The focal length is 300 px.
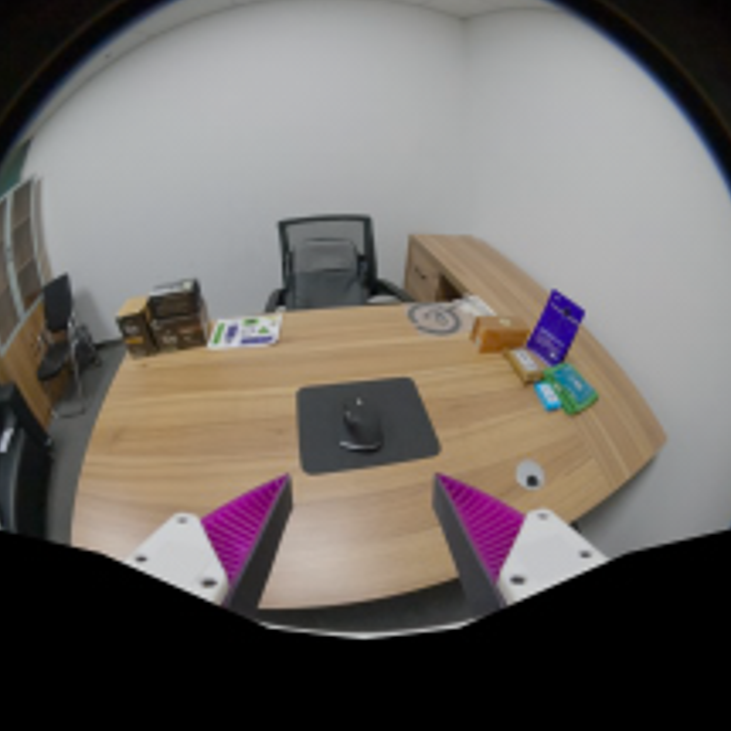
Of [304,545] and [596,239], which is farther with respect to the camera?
[596,239]

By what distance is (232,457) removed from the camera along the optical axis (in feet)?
1.597

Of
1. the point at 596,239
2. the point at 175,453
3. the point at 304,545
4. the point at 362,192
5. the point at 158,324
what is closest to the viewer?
the point at 304,545

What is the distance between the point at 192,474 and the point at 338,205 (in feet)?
5.511

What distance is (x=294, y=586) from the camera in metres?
0.330

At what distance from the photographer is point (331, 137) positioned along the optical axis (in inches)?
52.33

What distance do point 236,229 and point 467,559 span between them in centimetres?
194.3

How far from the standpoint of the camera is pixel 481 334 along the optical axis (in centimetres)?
73.6

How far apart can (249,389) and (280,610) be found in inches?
17.82

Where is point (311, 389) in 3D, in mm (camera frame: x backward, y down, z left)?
(-624, 50, 115)

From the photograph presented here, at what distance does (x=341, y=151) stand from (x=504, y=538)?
187.1cm

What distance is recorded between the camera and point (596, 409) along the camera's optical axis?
2.041 ft

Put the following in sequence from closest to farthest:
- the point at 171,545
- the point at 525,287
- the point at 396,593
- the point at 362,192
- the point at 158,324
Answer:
1. the point at 171,545
2. the point at 396,593
3. the point at 158,324
4. the point at 525,287
5. the point at 362,192

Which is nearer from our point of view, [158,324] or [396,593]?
[396,593]

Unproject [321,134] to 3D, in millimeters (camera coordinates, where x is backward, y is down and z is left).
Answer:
(-1303, -1329, 251)

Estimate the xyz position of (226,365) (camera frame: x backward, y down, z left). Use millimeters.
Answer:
(-664, -1, 336)

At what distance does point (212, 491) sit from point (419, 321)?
2.253 ft

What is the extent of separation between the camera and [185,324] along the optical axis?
65.1 cm

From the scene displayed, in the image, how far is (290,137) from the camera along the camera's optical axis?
1278 mm

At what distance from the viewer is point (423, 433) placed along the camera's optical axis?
1.826 feet

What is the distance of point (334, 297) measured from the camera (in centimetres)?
118.4

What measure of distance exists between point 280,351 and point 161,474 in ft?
1.338

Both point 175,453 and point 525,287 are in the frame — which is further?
point 525,287
